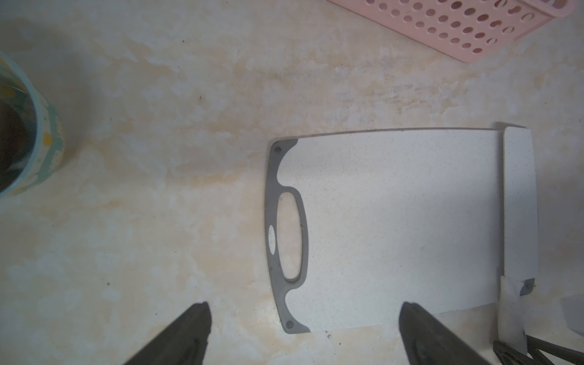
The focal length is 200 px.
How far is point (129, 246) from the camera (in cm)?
19.9
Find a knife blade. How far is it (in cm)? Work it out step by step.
Position in the image: (519, 202)
Endpoints: (520, 127), (521, 281)
Size in the image = √((521 − 520)² + (281 − 127)²) = 154 px
Real size ≈ 18.4 cm
Depth = focal length × real size ÷ size in the image = 200 × 18.4 ÷ 154 = 23.9 cm
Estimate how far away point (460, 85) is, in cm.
24.9
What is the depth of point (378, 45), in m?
0.233
